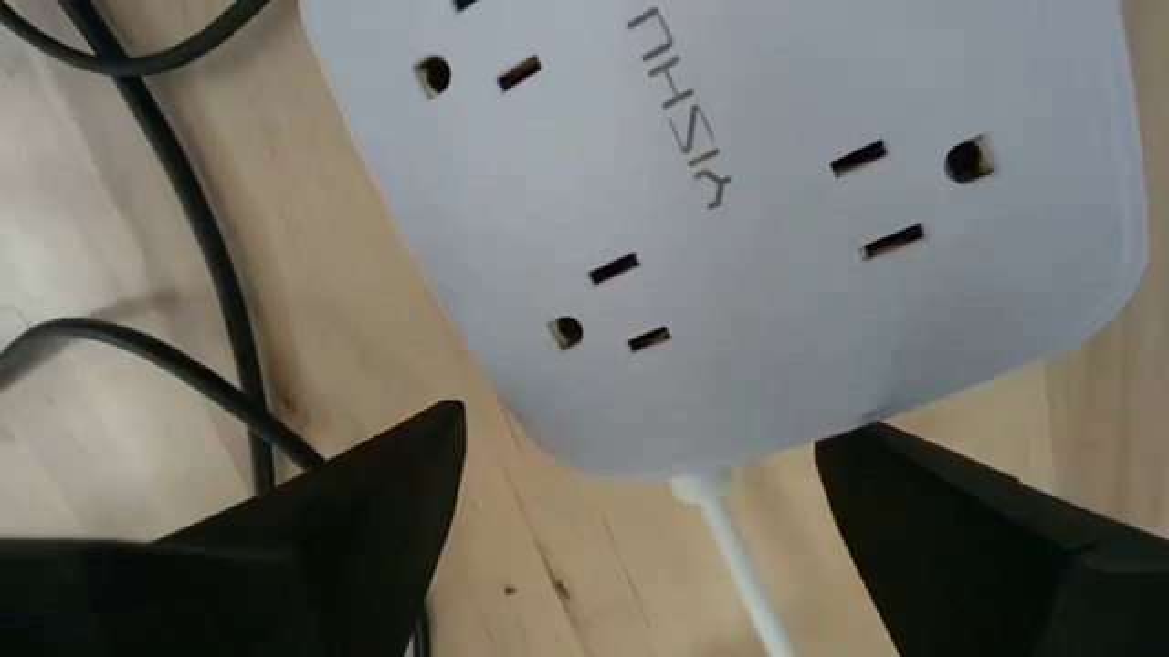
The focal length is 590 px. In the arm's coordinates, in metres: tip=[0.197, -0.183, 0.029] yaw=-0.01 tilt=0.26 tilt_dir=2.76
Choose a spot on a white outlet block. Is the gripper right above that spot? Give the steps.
White outlet block: at (651, 152)
Spot straight below the gripper: (643, 436)
Gap right in the image ≈ 0.003 m
Gap up in the image ≈ 0.049 m
Image right, in the arm's axes = (cos(yaw), sin(yaw)) = (cos(-0.01), sin(-0.01)) = (1.000, -0.010)
Image up, in the arm's axes = (-sin(yaw), cos(yaw)) = (0.010, 1.000)
Move = gap right · image right + gap up · image up = 0.003 · (1.000, -0.010) + 0.049 · (0.010, 1.000) = (0.003, 0.049) m
New position = tip + move = (0.197, -0.183) + (0.003, 0.049) = (0.200, -0.134) m
Length of the move = √(0.003² + 0.049²) = 0.049 m
Lined up (within 0.02 m)? 0.049 ≥ 0.02, so no
